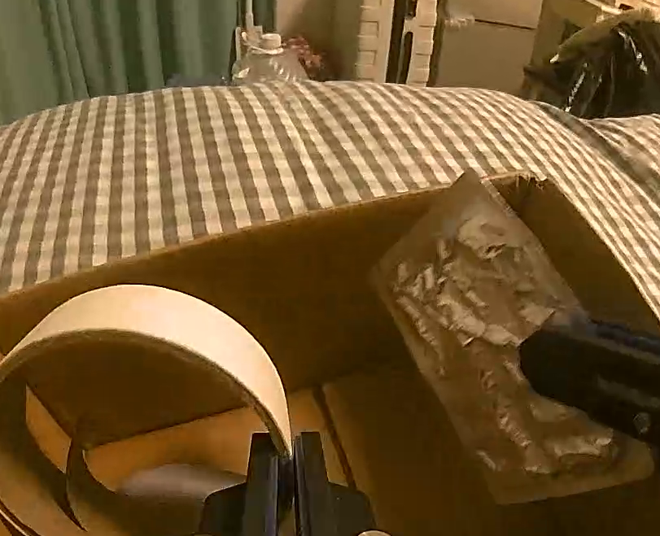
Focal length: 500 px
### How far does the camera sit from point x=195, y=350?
96 mm.

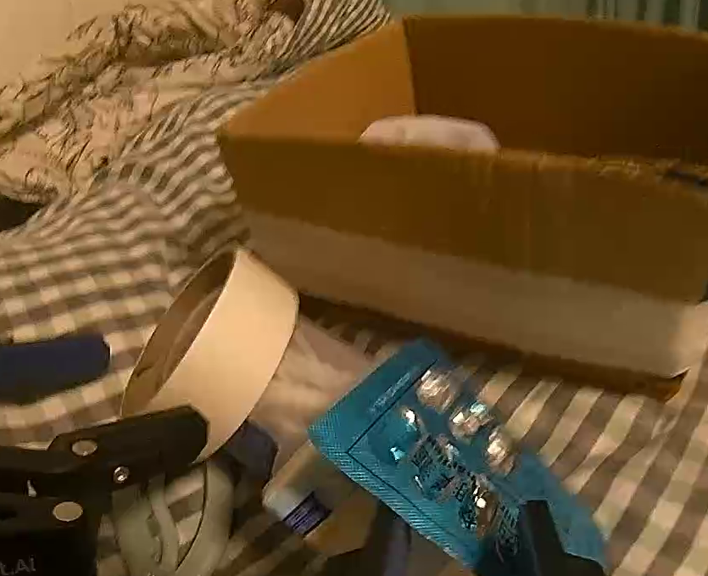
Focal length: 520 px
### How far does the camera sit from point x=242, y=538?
195 mm.

